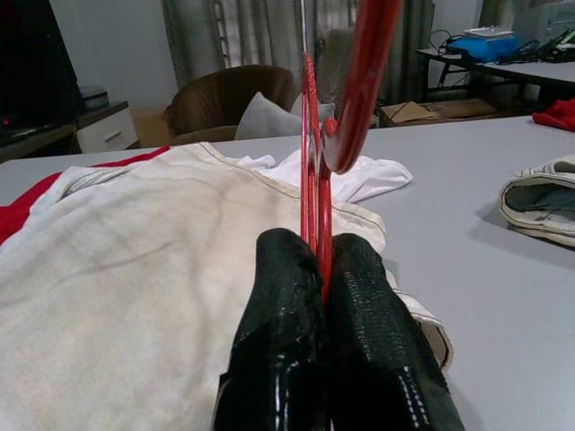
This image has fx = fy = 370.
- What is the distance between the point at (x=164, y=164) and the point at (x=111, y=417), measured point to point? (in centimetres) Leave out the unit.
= 25.4
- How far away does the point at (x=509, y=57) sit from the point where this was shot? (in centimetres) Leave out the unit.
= 123.3
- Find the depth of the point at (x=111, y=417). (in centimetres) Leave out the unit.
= 15.8
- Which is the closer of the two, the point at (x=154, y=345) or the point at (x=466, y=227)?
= point at (x=154, y=345)
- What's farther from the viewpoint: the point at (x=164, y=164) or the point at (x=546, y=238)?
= point at (x=164, y=164)
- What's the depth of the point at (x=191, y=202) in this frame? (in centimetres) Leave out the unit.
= 30.5
